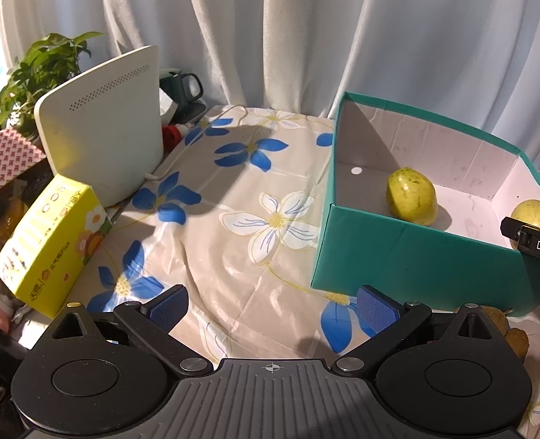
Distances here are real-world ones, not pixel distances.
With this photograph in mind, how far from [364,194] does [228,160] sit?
0.191 m

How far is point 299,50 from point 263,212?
10.65 inches

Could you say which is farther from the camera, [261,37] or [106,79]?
[261,37]

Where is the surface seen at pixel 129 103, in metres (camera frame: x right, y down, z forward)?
(-0.179, -0.148, 0.282)

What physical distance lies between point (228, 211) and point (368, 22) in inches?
13.32

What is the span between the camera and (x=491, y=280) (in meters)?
0.160

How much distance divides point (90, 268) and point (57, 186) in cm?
10.2

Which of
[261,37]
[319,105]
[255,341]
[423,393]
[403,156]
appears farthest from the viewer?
[319,105]

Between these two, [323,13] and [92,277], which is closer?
[92,277]

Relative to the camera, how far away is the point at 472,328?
71 mm

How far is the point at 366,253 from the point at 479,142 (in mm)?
264

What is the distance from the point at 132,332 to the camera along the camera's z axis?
0.072 meters

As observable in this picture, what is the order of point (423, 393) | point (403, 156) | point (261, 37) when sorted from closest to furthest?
point (423, 393), point (403, 156), point (261, 37)

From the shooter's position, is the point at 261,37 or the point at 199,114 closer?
the point at 261,37

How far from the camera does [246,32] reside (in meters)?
0.381

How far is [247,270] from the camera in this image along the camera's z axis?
0.252m

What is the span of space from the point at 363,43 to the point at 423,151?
0.612 feet

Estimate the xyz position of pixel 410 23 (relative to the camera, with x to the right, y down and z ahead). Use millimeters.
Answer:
(213, -301, 281)

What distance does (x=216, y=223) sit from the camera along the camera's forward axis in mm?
290

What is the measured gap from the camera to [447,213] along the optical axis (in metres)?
0.301

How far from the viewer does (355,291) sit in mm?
225

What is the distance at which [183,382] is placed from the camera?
0.170 ft

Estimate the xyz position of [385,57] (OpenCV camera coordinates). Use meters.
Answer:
(0.182, -0.258, 0.337)
